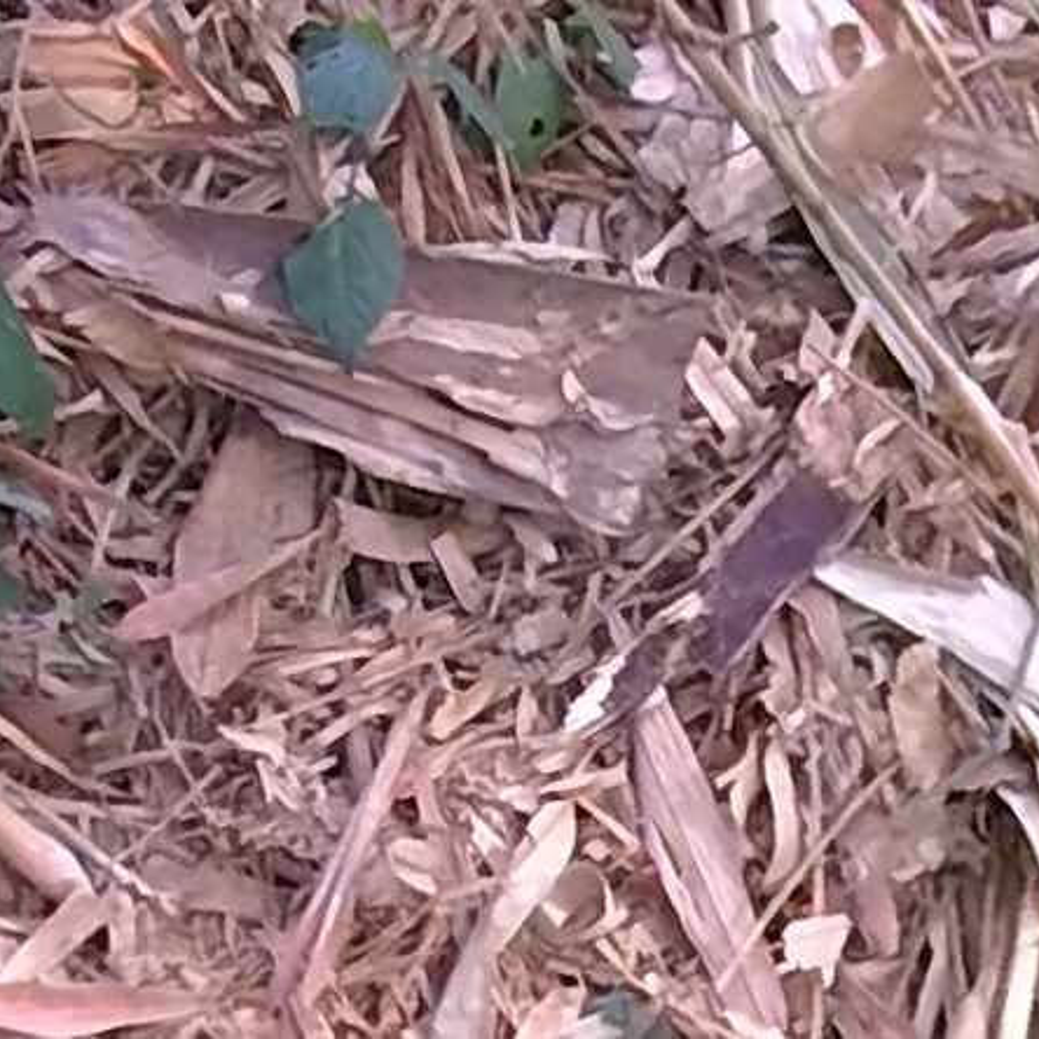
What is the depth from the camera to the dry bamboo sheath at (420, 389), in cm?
75.0
